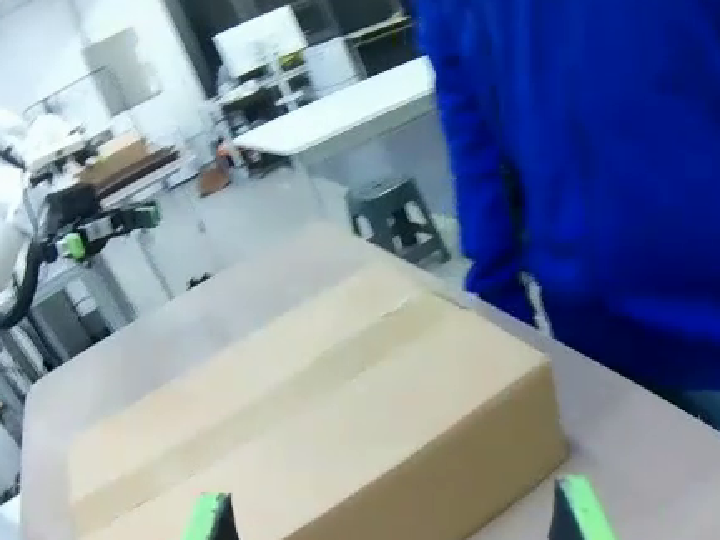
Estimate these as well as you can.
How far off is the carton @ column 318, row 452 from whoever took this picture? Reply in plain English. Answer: The distance from the camera to the carton @ column 318, row 452 is 14.9 inches.
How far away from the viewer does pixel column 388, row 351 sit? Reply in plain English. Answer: Along the camera's viewing axis, pixel column 388, row 351 is 17.9 inches out.
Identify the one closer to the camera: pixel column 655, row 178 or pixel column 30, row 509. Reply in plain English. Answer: Of pixel column 655, row 178 and pixel column 30, row 509, the shallower in depth is pixel column 655, row 178.
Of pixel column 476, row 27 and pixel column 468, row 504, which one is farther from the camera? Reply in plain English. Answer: Of pixel column 468, row 504 and pixel column 476, row 27, the one sitting further away is pixel column 476, row 27.
